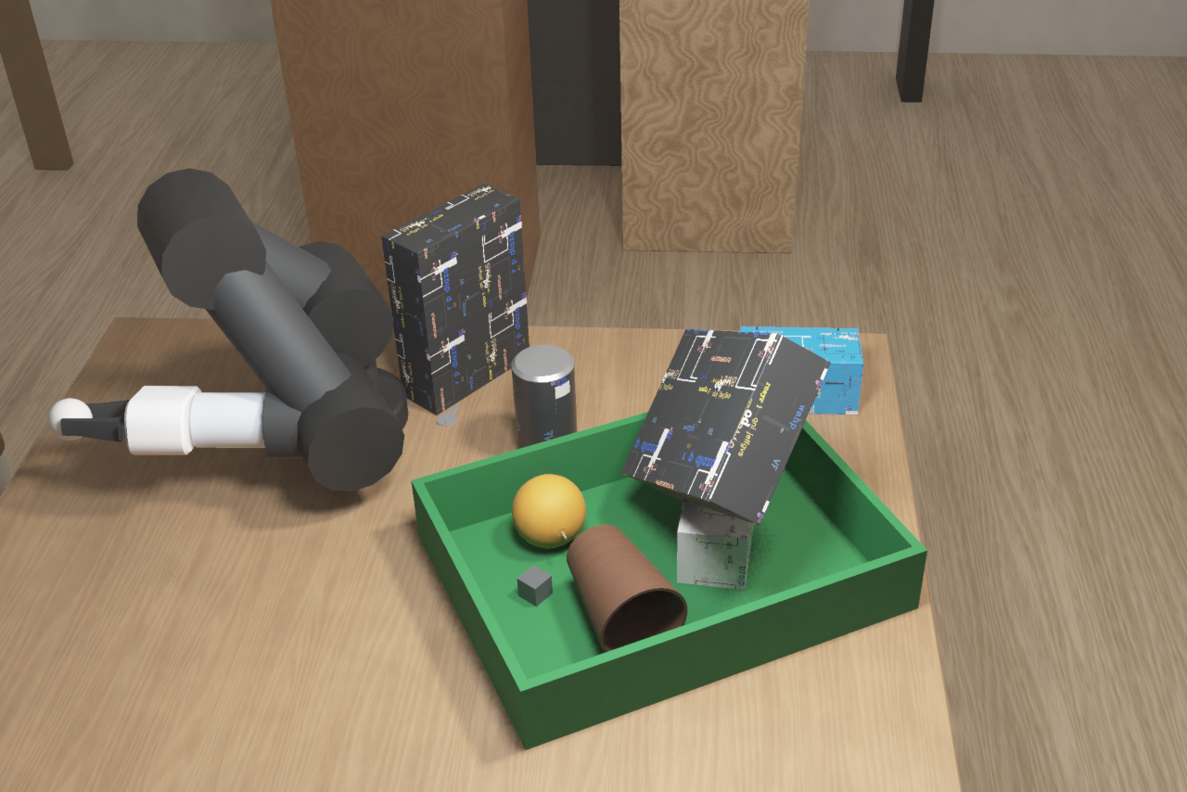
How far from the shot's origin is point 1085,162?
11.106ft

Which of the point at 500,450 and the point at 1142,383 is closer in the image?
the point at 500,450

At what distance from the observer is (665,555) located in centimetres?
137.7

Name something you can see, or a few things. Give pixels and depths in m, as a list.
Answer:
- block [534,585]: 1.314 m
- cup [619,581]: 1.234 m

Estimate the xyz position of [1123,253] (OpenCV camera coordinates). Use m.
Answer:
(1.164, -0.313, 3.040)

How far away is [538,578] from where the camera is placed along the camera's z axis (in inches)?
52.03

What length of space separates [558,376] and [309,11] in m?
1.383

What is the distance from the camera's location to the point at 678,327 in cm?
285.1

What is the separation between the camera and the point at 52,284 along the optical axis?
3054mm

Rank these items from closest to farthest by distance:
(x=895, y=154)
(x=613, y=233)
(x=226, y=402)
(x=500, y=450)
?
(x=226, y=402)
(x=500, y=450)
(x=613, y=233)
(x=895, y=154)

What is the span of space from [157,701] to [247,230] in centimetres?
44.5

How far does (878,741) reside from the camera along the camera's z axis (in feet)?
3.898

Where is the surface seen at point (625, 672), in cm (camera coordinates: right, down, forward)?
(2.7, 23.8, 118.8)

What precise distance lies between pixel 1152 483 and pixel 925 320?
604mm

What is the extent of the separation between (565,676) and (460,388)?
0.510 m

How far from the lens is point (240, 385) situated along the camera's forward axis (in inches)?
64.30

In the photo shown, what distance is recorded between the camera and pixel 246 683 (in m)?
1.259

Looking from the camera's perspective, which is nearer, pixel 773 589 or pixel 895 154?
pixel 773 589
